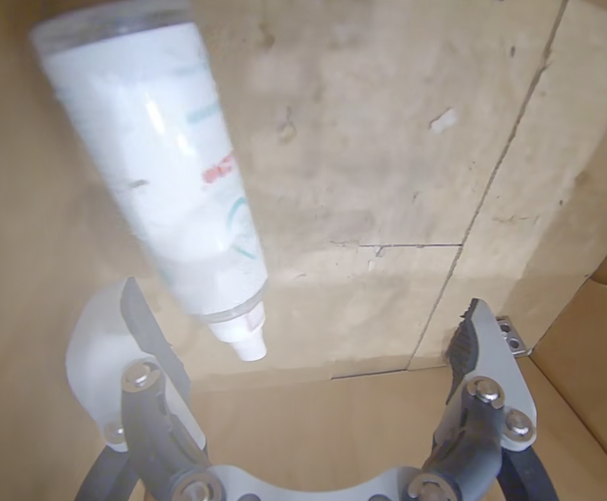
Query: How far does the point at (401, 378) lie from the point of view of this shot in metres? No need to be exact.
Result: 0.22
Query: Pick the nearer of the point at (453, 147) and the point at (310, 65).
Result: point at (310, 65)
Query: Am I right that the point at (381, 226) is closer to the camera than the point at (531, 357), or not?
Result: Yes
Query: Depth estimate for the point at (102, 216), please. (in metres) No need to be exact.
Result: 0.14
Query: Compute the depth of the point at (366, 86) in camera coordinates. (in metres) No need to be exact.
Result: 0.13
